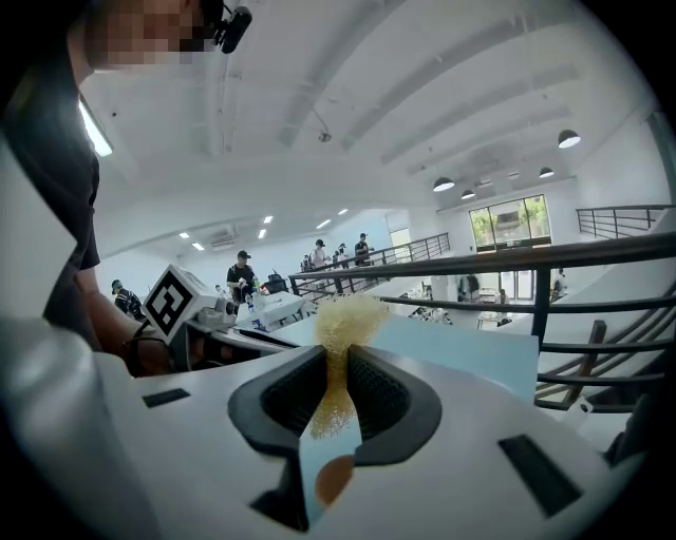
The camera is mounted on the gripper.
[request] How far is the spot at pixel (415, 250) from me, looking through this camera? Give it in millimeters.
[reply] Approximately 5467 mm.
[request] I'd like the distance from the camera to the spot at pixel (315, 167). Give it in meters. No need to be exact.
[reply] Roughly 3.21 m.
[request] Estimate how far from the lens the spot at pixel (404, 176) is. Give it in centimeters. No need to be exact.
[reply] It's about 495 cm away.
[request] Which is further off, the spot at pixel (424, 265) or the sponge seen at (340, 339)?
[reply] That's the spot at pixel (424, 265).
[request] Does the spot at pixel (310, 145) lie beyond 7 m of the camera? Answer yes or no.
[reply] no
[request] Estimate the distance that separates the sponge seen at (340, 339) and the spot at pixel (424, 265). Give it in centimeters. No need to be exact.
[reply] About 81 cm.
